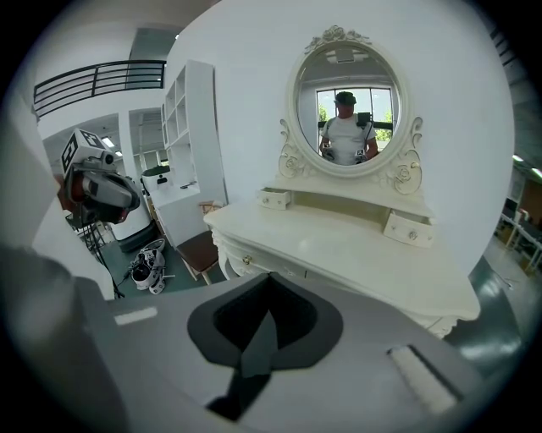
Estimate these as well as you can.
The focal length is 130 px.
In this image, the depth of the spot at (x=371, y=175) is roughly 17.3 inches.
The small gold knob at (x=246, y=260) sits 17.1 inches from the camera.
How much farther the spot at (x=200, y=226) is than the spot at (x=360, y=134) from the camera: 26.8 inches.
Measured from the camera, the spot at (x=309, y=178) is 24.3 inches away.
